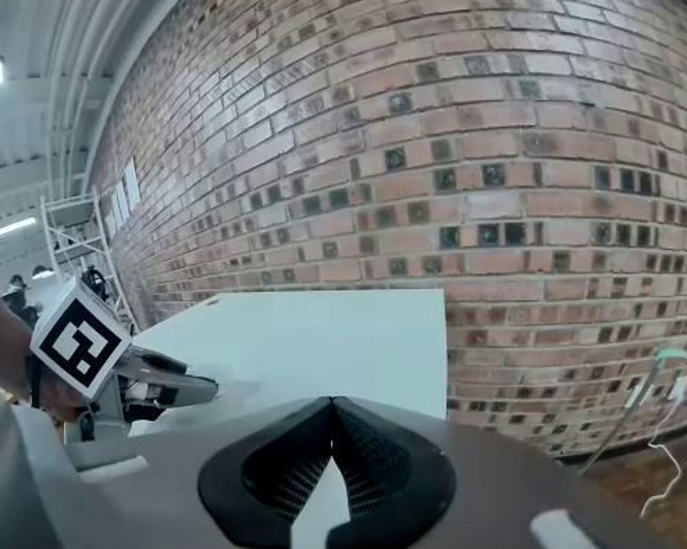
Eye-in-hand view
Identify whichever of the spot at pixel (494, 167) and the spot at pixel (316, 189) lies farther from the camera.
The spot at pixel (316, 189)
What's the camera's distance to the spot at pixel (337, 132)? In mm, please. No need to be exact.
About 448mm
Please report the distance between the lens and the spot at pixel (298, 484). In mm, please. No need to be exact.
About 62mm
